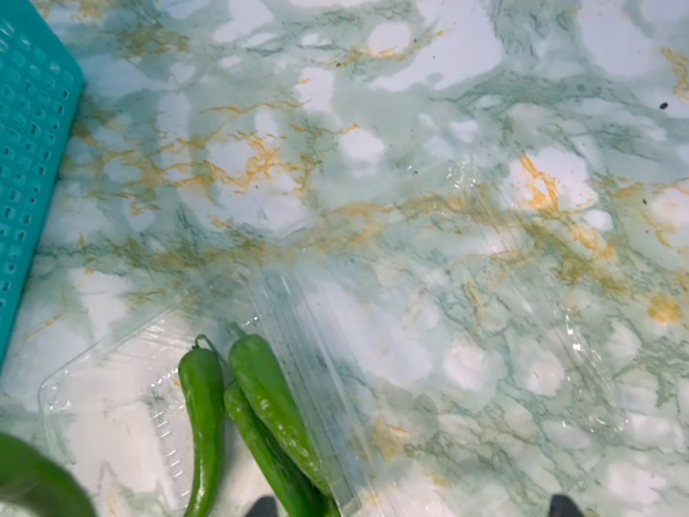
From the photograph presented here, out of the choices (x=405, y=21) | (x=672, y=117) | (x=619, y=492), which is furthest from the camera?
(x=405, y=21)

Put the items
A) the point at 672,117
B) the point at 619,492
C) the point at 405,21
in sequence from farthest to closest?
the point at 405,21, the point at 672,117, the point at 619,492

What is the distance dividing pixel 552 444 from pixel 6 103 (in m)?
0.36

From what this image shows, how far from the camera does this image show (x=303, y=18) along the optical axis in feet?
1.13

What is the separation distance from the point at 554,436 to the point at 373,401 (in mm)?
96

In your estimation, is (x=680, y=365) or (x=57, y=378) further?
(x=57, y=378)

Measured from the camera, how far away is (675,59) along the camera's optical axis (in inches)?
10.53

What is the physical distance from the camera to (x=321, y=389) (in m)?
0.28

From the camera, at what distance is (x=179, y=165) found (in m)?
0.35

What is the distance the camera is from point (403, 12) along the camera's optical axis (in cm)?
32.5

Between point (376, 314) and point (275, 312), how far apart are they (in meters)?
0.06

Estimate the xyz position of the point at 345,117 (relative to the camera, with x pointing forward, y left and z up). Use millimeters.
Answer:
(318, -3, 85)

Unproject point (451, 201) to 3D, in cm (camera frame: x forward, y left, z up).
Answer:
(28.6, -6.5, 3.1)

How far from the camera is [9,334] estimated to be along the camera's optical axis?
34.6 centimetres

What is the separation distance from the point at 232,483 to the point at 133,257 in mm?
149

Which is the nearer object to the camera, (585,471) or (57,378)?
(585,471)

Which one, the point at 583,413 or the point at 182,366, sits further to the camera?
the point at 182,366

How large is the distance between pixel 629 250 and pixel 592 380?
6.8 centimetres

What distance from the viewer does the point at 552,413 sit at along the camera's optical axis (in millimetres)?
248

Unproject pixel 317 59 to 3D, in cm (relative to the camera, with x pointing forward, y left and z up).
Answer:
(33.5, 1.6, 12.6)

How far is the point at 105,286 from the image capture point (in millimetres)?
340

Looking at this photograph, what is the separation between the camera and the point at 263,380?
0.26 metres

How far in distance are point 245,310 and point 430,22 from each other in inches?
8.22
